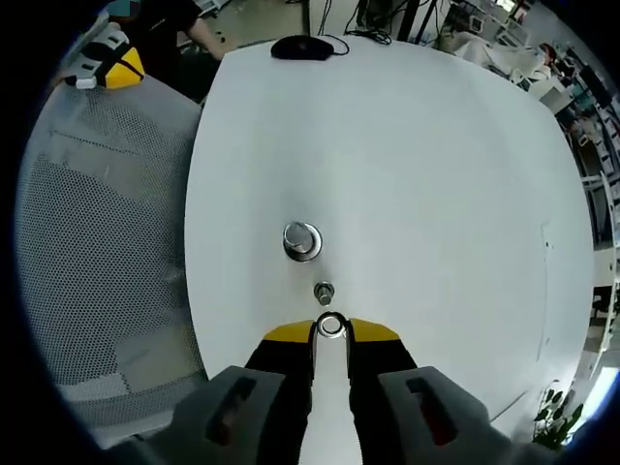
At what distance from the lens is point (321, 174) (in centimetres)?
22.3

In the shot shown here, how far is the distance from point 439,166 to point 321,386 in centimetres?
30.6

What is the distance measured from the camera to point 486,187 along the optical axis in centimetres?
22.5

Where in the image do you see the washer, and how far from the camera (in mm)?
[330, 325], 123 mm

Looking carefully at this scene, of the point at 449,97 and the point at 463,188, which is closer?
the point at 463,188

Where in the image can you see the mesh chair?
[97,243]

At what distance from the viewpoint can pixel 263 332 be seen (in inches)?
7.60

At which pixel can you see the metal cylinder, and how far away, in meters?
[302, 240], 0.142 meters

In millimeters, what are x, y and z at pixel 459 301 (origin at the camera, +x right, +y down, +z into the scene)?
(168, 85, 199)

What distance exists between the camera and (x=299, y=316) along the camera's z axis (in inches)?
7.75

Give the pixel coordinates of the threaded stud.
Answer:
[325,291]

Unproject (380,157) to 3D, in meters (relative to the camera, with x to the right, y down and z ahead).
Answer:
(0.070, -0.090, 0.228)

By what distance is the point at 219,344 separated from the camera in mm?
189

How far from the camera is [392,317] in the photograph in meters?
0.197

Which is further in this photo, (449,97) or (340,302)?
(449,97)

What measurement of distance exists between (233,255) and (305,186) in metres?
0.109

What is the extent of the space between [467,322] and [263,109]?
0.395 meters

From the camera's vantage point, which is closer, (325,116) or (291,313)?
(291,313)

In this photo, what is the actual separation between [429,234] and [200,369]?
0.341 metres

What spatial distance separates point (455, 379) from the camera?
7.07 inches

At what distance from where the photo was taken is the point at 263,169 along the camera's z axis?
22.4 cm
